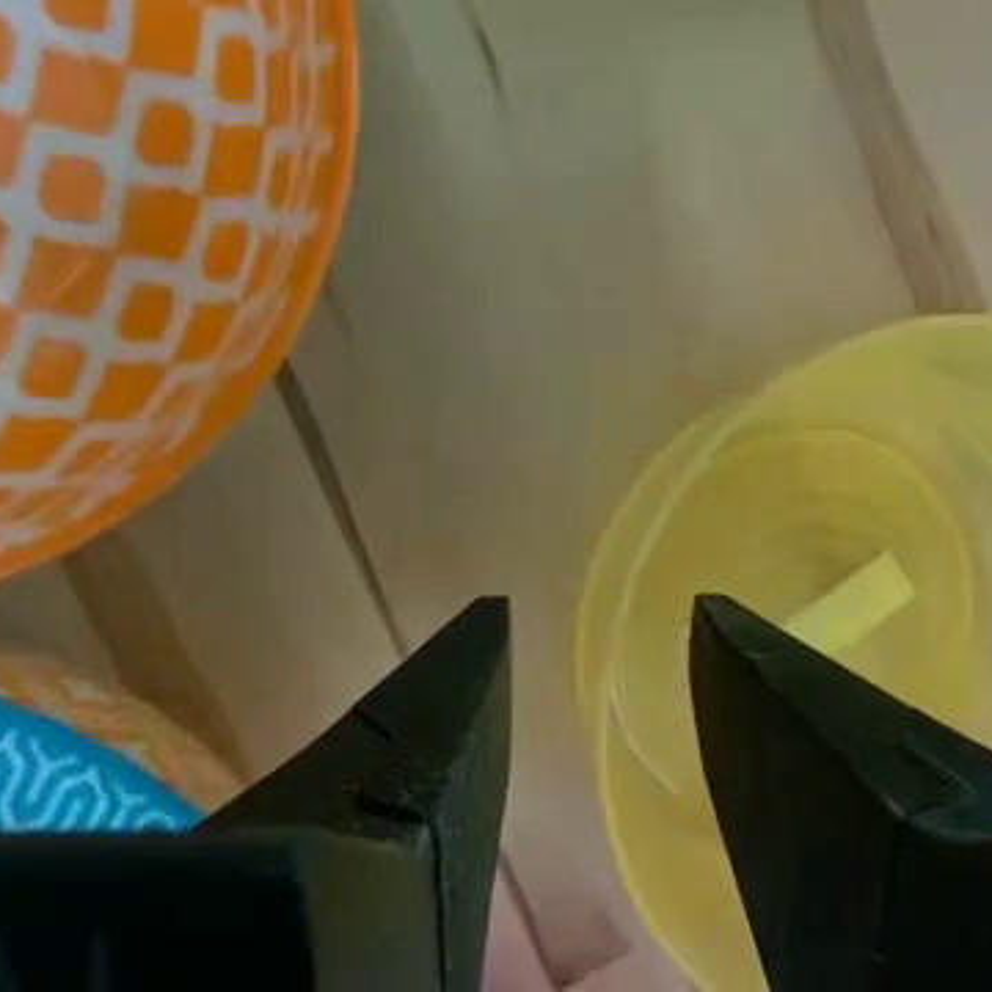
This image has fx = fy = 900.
Q: Should the jaws be shifted right to match up with the yellow bowl located at [954, 635]?
A: Yes.
Q: Looking at this photo, what's the depth of the yellow bowl located at [954, 635]?
A: 19.3 cm.
